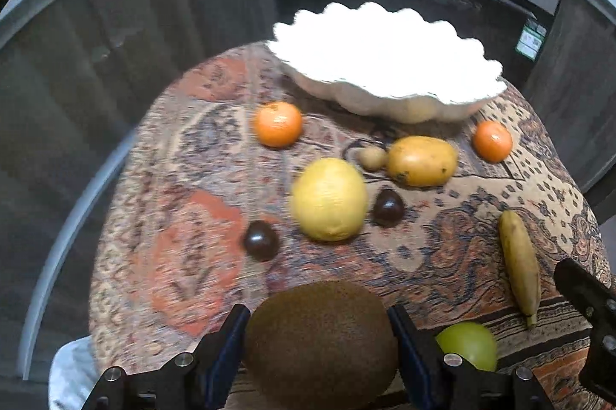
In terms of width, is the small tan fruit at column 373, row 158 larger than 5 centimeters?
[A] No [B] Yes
A
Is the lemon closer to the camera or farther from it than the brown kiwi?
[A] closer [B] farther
B
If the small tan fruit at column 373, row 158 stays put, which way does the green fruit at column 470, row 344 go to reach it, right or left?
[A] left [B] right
A
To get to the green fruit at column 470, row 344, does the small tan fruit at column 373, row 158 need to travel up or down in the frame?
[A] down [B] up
A
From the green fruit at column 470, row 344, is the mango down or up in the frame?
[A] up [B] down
A
